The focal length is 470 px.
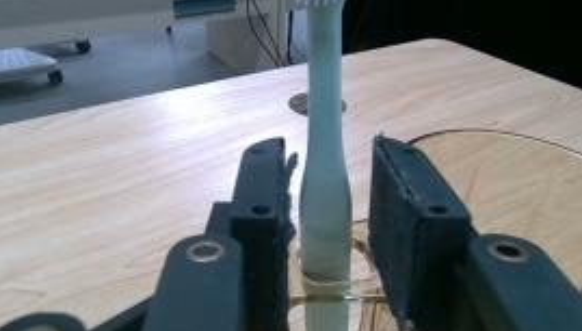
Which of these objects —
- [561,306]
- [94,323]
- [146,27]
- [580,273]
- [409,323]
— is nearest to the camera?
[561,306]

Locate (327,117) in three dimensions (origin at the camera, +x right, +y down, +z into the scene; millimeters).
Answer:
(7, -9, 91)

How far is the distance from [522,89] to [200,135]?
1.004 ft

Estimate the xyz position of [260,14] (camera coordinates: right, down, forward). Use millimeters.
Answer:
(-102, -510, 1563)

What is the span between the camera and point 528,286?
0.209 feet

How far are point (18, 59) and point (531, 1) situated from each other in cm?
168.7

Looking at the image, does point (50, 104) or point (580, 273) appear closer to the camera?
point (580, 273)

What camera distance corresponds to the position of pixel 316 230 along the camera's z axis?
97 mm

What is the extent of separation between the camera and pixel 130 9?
4.395 ft

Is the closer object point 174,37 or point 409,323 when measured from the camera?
point 409,323

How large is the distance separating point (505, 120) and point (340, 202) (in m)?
0.344

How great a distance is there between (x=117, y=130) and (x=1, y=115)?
1.462 metres

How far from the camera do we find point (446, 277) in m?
0.078

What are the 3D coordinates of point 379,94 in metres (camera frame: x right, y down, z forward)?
(0.080, -0.065, 0.426)

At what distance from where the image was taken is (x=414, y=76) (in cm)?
46.3

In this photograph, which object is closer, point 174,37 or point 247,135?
point 247,135

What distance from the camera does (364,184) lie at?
0.304 metres

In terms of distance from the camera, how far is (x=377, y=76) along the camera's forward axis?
459mm

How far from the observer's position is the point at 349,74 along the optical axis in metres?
0.460

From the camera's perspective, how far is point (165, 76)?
6.074 ft

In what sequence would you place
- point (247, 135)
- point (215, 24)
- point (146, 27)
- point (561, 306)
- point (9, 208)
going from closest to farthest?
point (561, 306) < point (9, 208) < point (247, 135) < point (146, 27) < point (215, 24)

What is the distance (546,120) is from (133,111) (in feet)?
1.122

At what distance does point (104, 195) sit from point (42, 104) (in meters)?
1.541
